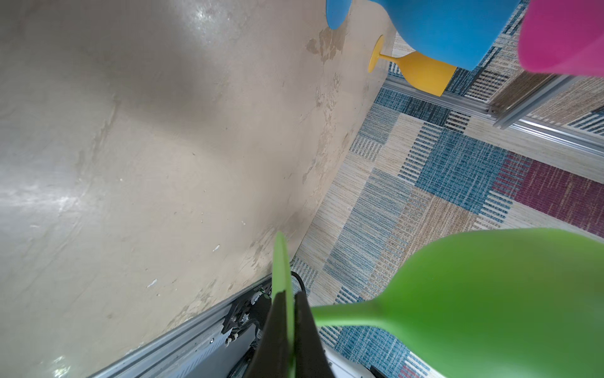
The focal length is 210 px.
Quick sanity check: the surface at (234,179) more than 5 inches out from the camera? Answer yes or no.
Yes
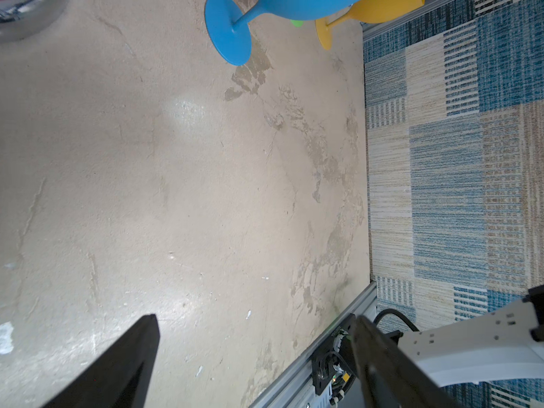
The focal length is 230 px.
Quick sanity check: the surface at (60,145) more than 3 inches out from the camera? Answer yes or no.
Yes
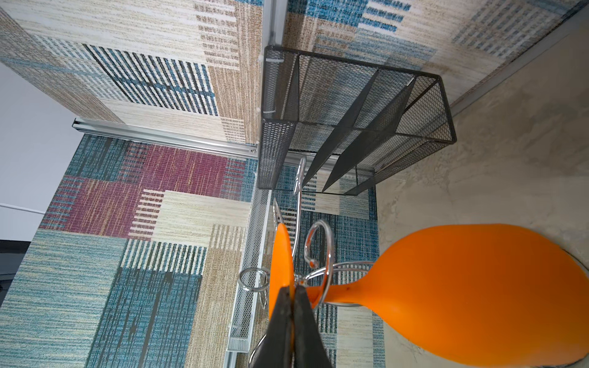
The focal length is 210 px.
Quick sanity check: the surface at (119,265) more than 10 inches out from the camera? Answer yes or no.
Yes
